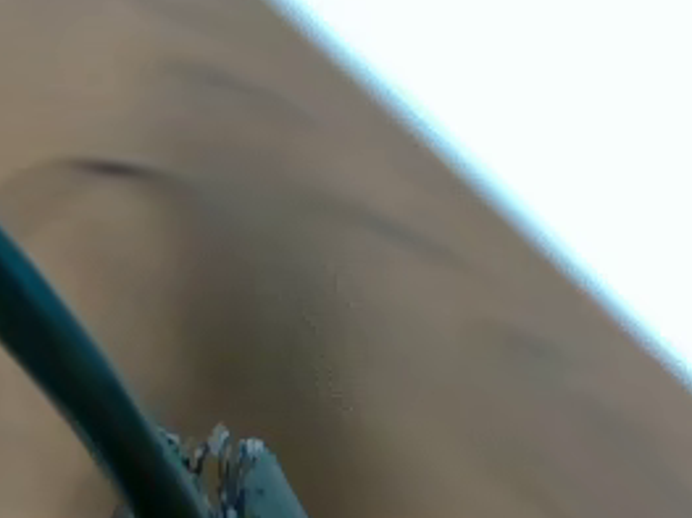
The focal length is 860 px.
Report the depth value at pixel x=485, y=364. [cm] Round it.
49 cm
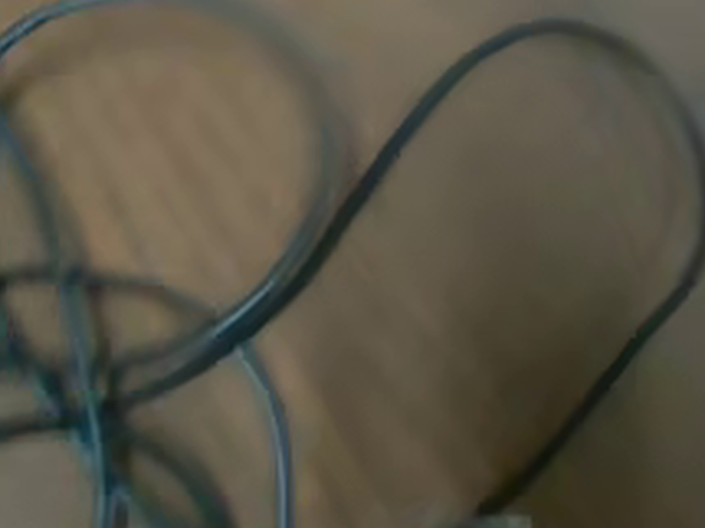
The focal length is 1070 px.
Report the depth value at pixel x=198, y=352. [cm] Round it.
34 cm
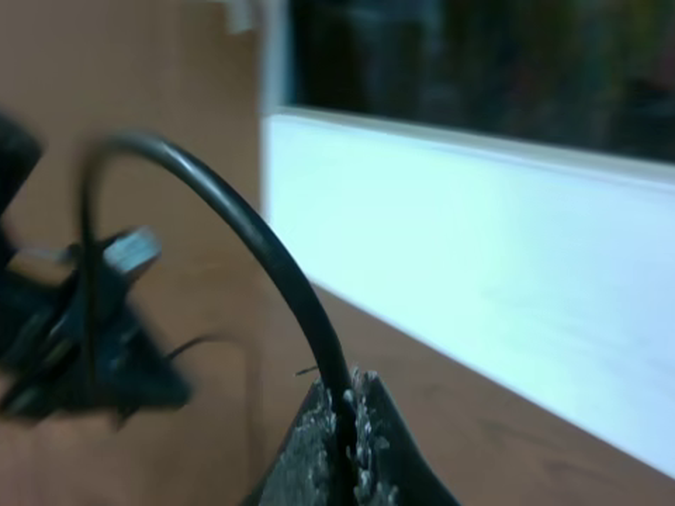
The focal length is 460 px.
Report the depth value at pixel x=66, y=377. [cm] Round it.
26 cm
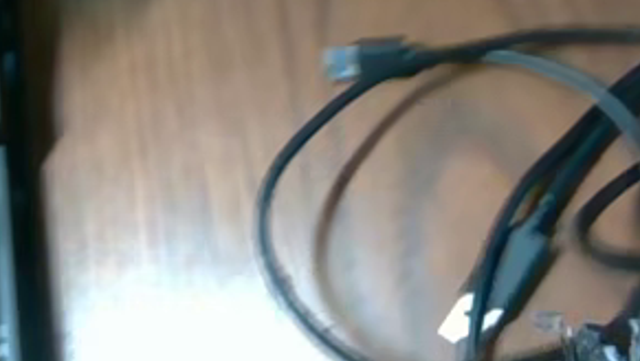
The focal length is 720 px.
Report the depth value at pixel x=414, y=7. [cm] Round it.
28 cm
